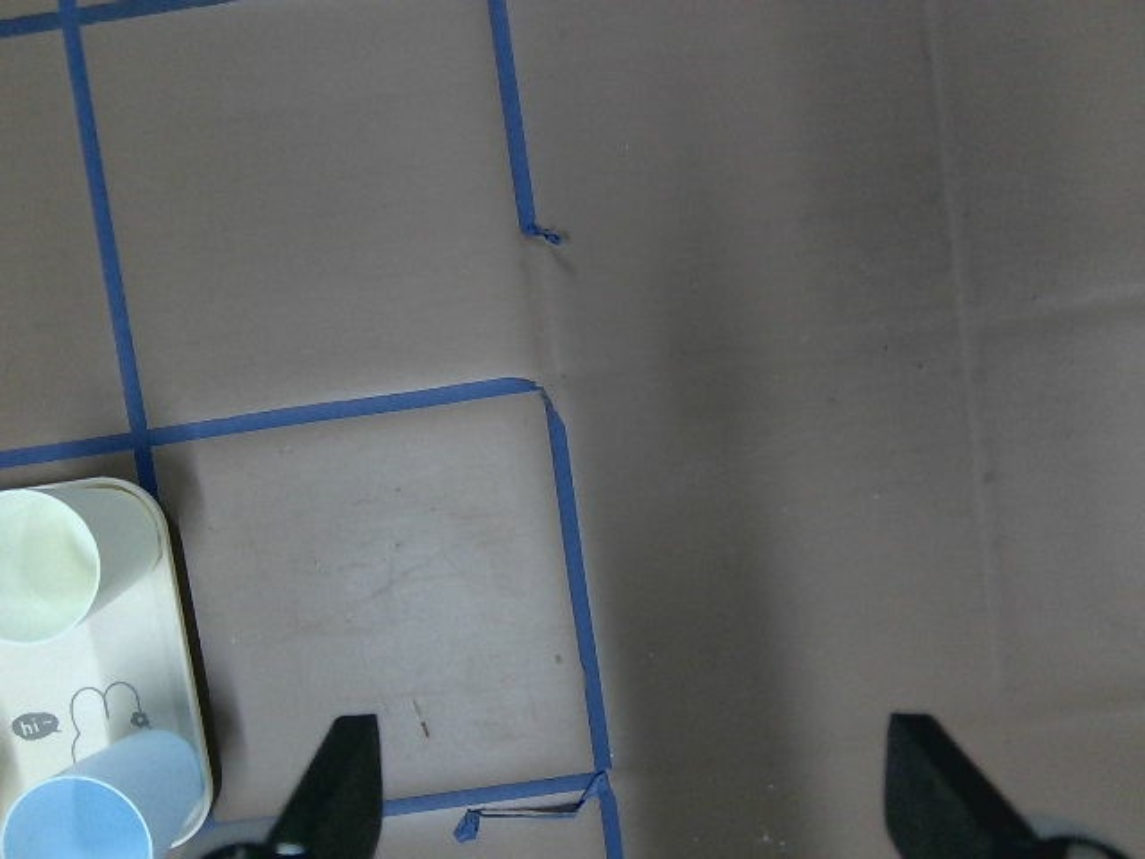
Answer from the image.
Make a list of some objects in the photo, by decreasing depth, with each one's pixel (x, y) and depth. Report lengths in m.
white tray: [126, 668], 0.489 m
light blue cup: [131, 799], 0.413 m

